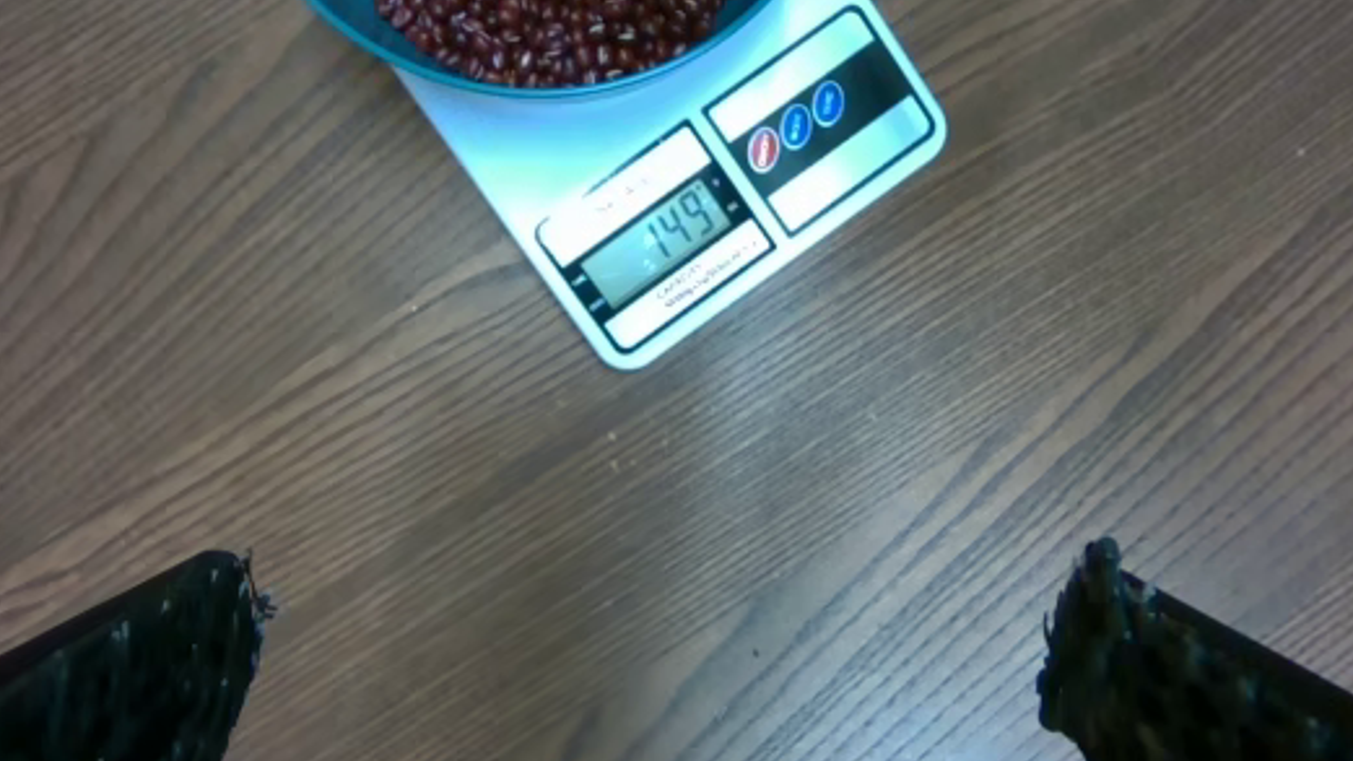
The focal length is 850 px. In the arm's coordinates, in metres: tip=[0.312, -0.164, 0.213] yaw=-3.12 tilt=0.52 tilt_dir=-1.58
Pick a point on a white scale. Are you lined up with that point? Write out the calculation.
White scale: pixel (692, 224)
Going straight down, the gripper lands at: (653, 431)
Error right in the picture ≈ 0.013 m
Error up in the picture ≈ 0.075 m
Picture right, in the arm's axes = (cos(yaw), sin(yaw)) = (cos(-3.12), sin(-3.12)) = (-1.000, -0.022)
Picture up, in the arm's axes = (-sin(yaw), cos(yaw)) = (0.022, -1.000)
Move = error right × picture right + error up × picture up = 0.013 × (-1.000, -0.022) + 0.075 × (0.022, -1.000) = (-0.011, -0.075) m
Target = tip + move = (0.312, -0.164) + (-0.011, -0.075) = (0.301, -0.239) m
Distance to move = √((-0.011)² + (-0.075)²) = 0.076 m
Lined up (within 0.02 m)? 0.076 ≥ 0.02, so no
